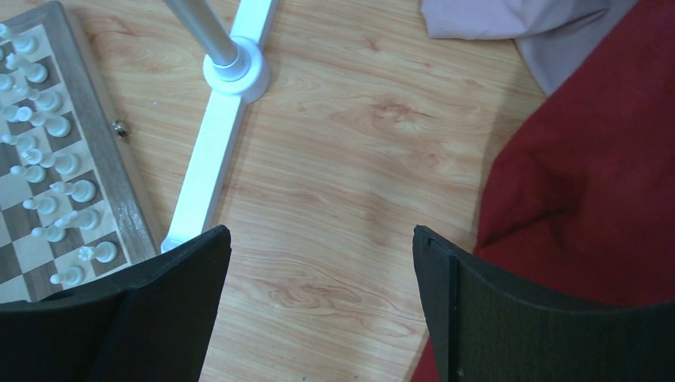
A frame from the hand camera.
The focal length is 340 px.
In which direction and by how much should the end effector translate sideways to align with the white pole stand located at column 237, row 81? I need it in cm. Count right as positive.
-8.2
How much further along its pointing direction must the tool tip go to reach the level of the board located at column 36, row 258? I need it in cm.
6.5
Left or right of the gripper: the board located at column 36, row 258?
left
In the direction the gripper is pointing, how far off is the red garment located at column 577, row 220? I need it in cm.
6.0
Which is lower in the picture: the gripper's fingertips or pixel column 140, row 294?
pixel column 140, row 294
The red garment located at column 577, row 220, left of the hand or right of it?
right
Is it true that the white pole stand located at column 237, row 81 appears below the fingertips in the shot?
no
